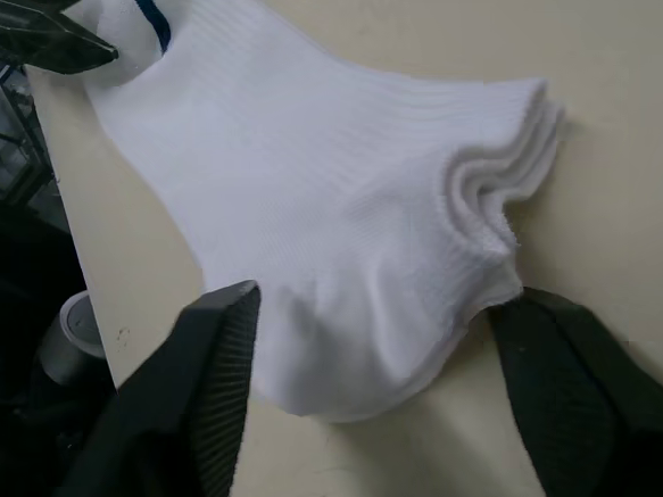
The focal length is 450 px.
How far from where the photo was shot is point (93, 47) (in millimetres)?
195

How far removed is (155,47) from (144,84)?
0.65 inches

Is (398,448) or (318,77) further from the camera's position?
(318,77)

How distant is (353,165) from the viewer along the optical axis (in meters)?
0.124

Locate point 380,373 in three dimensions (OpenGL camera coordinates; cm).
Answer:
(1.1, -2.9, -10.4)

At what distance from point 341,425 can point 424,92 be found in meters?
0.090

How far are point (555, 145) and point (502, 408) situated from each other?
0.055 meters

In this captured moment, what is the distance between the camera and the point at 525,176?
0.091 metres

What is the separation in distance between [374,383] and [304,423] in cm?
2.4

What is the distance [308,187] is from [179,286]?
60mm

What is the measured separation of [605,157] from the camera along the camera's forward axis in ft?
0.290

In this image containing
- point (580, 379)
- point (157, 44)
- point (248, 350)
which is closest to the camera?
point (580, 379)

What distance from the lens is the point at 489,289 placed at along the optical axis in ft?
0.286

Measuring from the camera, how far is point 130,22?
0.637 feet

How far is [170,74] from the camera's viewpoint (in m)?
0.188

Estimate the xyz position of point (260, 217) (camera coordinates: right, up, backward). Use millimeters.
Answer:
(-23, 10, -144)

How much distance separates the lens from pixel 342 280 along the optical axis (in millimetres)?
112

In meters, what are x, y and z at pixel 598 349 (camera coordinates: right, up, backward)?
(0.041, -0.016, -0.067)

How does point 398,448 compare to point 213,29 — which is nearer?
point 398,448

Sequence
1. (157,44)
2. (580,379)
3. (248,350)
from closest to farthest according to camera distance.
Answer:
(580,379) < (248,350) < (157,44)

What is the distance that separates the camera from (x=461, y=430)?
0.312 ft

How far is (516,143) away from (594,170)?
0.053 ft

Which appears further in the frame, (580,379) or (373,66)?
(373,66)
